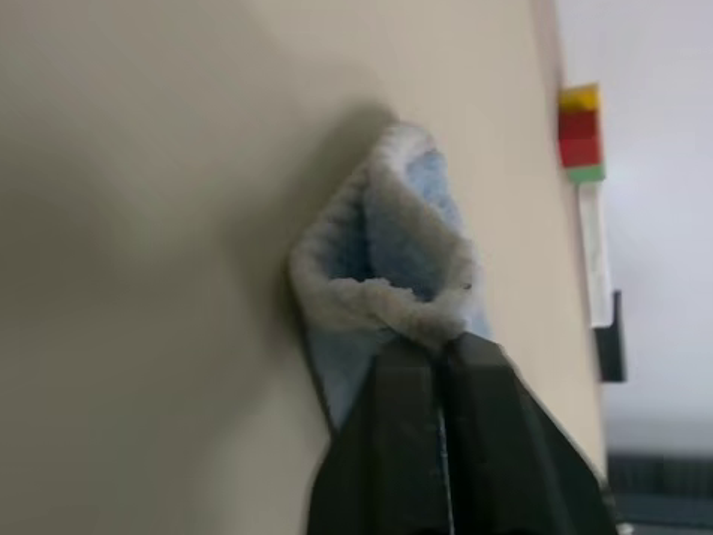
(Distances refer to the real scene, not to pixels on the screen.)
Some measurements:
[request] Length of the straight line joining pixel (595, 116) and pixel (405, 261)?
[reply] The distance separating pixel (595, 116) and pixel (405, 261) is roughly 52.9 cm.
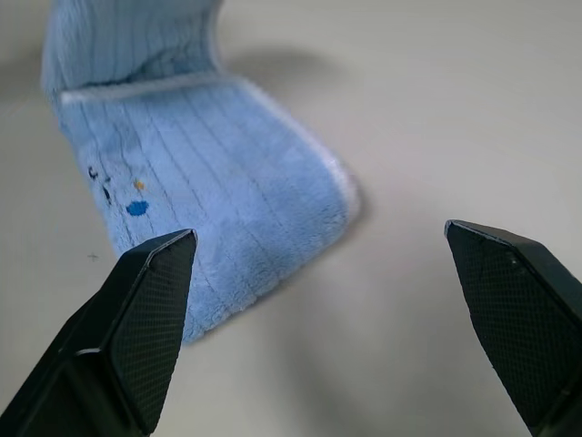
[request] Length of the straight line joining pixel (95, 306) and pixel (283, 130)?
[reply] The distance separating pixel (95, 306) and pixel (283, 130) is roughly 17.0 cm.
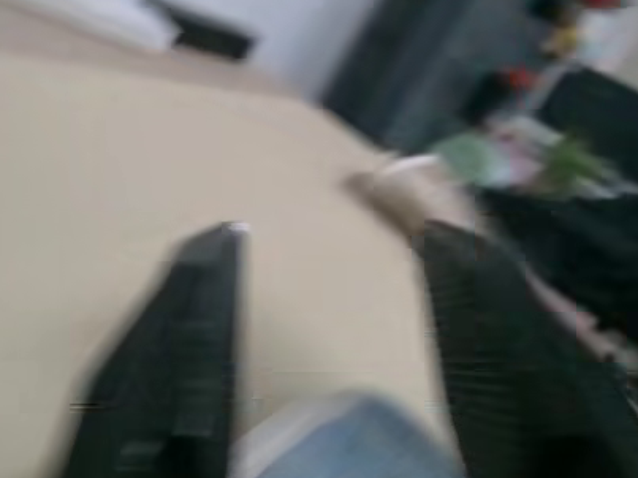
[request] Length of the straight line joining pixel (165, 41) and pixel (100, 371)?
[reply] The distance separating pixel (165, 41) and pixel (100, 371) is roughly 61.2 cm.
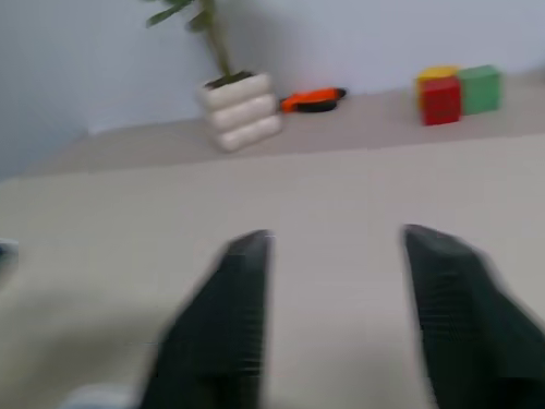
[request] Length of the straight line joining pixel (16, 9) and pixel (465, 119)?
[reply] The distance separating pixel (16, 9) and pixel (465, 119) is roughly 78.8 cm.
